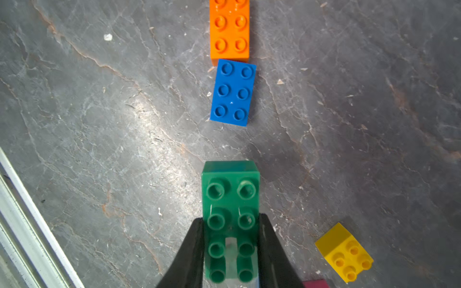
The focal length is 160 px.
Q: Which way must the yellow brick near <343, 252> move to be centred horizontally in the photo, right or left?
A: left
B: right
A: A
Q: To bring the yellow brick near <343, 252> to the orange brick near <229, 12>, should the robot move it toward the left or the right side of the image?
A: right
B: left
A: B
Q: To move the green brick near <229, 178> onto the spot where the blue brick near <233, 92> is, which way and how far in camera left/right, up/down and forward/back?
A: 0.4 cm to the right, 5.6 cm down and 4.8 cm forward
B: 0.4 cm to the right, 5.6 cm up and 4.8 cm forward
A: B
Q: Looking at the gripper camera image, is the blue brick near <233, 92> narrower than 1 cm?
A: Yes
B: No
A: B
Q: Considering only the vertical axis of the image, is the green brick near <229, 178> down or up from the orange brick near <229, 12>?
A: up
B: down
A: B
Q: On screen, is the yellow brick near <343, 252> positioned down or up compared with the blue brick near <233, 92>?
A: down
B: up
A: A
